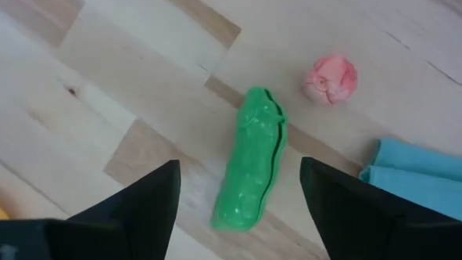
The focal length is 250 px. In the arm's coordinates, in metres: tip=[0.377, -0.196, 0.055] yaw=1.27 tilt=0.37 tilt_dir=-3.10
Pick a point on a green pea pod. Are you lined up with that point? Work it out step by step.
Green pea pod: at (251, 161)
Where the gripper would land: (241, 159)
Offset right in the image ~ 0.005 m
Offset up in the image ~ 0.000 m
Image right, in the arm's axes = (cos(yaw), sin(yaw)) = (cos(1.27), sin(1.27)) = (0.296, 0.955)
Image up, in the arm's axes = (-sin(yaw), cos(yaw)) = (-0.955, 0.296)
Move = offset right * image right + offset up * image up = 0.005 * (0.296, 0.955) + 0.000 * (-0.955, 0.296) = (0.001, 0.005) m
New position = tip + move = (0.377, -0.196) + (0.001, 0.005) = (0.378, -0.191) m
Length of the move = sqrt(0.001**2 + 0.005**2) = 0.005 m
Lined up (within 0.02 m)? 0.005 < 0.02, so yes
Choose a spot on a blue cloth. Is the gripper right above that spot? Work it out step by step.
Blue cloth: at (424, 178)
Where the gripper would land: (241, 159)
Offset right in the image ~ 0.103 m
Offset up in the image ~ -0.010 m
Image right, in the arm's axes = (cos(yaw), sin(yaw)) = (cos(1.27), sin(1.27)) = (0.296, 0.955)
Image up, in the arm's axes = (-sin(yaw), cos(yaw)) = (-0.955, 0.296)
Move = offset right * image right + offset up * image up = 0.103 * (0.296, 0.955) + (-0.010) * (-0.955, 0.296) = (0.040, 0.095) m
New position = tip + move = (0.377, -0.196) + (0.040, 0.095) = (0.417, -0.101) m
Length of the move = sqrt(0.040**2 + 0.095**2) = 0.103 m
Lined up (within 0.02 m)? 0.103 >= 0.02, so no
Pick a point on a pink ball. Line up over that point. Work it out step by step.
Pink ball: at (330, 78)
Where the gripper would land: (241, 159)
Offset right in the image ~ 0.048 m
Offset up in the image ~ 0.045 m
Image right, in the arm's axes = (cos(yaw), sin(yaw)) = (cos(1.27), sin(1.27)) = (0.296, 0.955)
Image up, in the arm's axes = (-sin(yaw), cos(yaw)) = (-0.955, 0.296)
Move = offset right * image right + offset up * image up = 0.048 * (0.296, 0.955) + 0.045 * (-0.955, 0.296) = (-0.029, 0.059) m
New position = tip + move = (0.377, -0.196) + (-0.029, 0.059) = (0.348, -0.137) m
Length of the move = sqrt((-0.029)**2 + 0.059**2) = 0.066 m
Lined up to begin with (within 0.02 m)? 0.066 >= 0.02, so no
